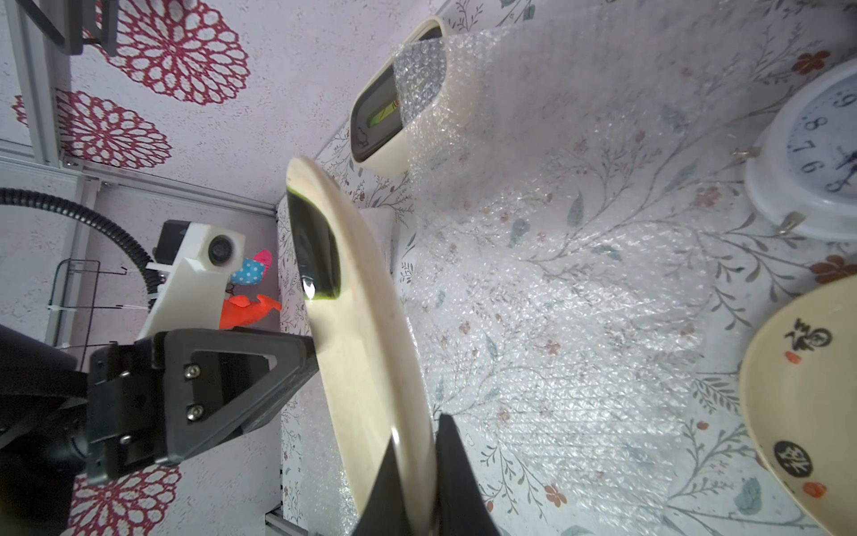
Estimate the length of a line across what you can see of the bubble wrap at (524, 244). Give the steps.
Real span: about 30.8 cm
Edge pixels: (417, 229), (707, 270)
Apparent span = sqrt((707 - 417)^2 + (270 - 229)^2) = 293 px
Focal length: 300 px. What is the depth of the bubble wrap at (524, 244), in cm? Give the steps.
Distance = focal length * real span / apparent span = 300 * 30.8 / 293 = 31.5 cm
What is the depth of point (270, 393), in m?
0.16
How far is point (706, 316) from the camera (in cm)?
21.8
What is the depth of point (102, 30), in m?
0.35
